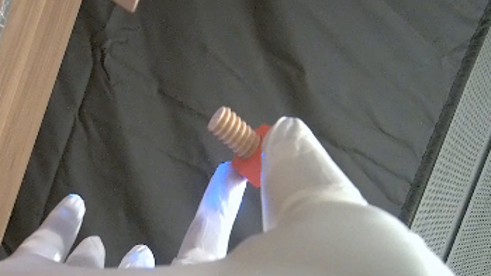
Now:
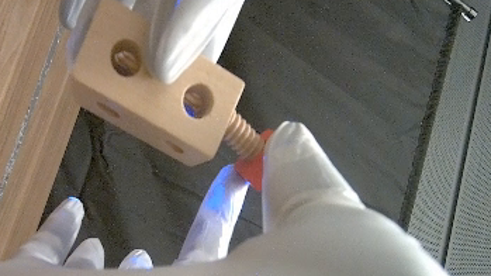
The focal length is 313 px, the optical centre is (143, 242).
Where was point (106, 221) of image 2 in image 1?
[108, 145]
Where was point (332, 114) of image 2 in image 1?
[366, 28]
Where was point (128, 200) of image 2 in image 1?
[131, 120]
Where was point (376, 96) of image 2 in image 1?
[420, 7]
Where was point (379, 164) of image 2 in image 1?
[411, 90]
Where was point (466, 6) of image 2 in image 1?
out of view
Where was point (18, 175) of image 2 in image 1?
[5, 70]
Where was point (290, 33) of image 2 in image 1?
out of view
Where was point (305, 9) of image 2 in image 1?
out of view
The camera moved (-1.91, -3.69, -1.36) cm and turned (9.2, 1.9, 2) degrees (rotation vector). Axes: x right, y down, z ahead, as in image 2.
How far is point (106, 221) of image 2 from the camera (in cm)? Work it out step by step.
Same point in image 1: (108, 145)
Lens distortion: small, but non-square pixels can throw off triangulation
Depth ≈ 61.6 cm
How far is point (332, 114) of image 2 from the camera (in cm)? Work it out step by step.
Same point in image 1: (366, 28)
Lens distortion: small, but non-square pixels can throw off triangulation
Depth ≈ 74.0 cm
